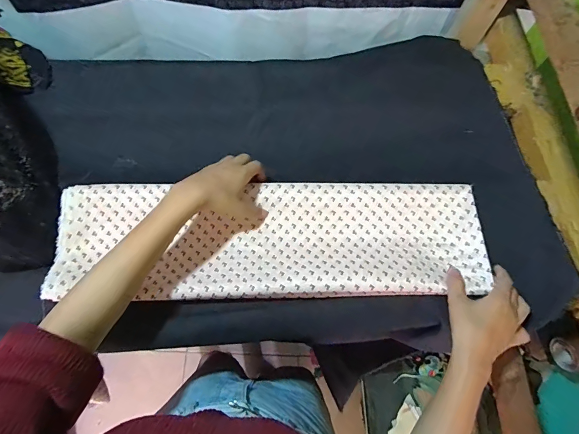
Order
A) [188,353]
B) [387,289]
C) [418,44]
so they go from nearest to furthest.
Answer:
[387,289], [418,44], [188,353]

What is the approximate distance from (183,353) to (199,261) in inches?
33.60

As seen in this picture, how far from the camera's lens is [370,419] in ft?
2.182

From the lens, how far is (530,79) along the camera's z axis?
0.648 meters

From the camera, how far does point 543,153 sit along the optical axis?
0.595 metres

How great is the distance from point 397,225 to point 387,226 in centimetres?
1.5

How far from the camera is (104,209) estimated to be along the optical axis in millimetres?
489

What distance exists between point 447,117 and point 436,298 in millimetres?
314

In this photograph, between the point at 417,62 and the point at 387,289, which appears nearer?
the point at 387,289

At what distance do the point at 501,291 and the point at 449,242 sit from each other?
3.54 inches

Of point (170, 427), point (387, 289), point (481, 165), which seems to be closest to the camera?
point (170, 427)

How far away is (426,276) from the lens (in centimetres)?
47.8

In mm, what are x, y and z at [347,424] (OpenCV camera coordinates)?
(165, 593, 1023)

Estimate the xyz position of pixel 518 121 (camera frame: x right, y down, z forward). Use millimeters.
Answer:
(392, -163, 625)

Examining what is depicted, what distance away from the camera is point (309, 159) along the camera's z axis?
611 mm

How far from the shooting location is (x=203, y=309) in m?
0.477

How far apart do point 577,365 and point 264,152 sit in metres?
0.639

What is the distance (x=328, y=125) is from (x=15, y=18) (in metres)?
0.643

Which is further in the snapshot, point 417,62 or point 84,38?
point 84,38

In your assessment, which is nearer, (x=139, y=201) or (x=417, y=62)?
(x=139, y=201)

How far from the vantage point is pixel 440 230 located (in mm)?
519

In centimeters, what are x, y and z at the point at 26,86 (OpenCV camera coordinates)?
(-42.3, -20.9, 55.7)

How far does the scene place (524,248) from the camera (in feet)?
1.781
